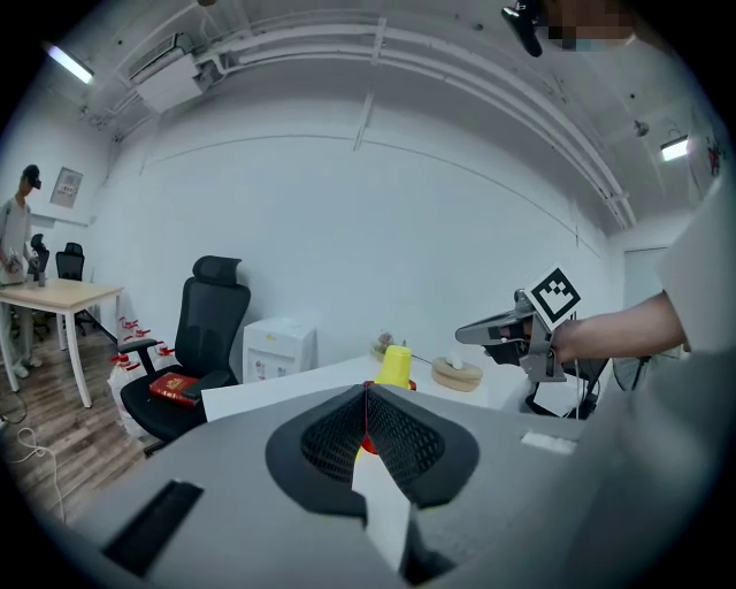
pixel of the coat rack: Not in view.
the spot at column 428, row 197 z-depth (centimeters): 107
